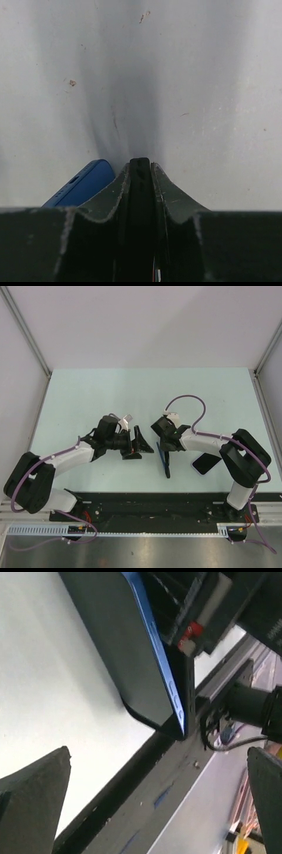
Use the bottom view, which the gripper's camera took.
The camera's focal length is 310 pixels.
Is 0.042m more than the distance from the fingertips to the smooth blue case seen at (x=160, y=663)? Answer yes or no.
No.
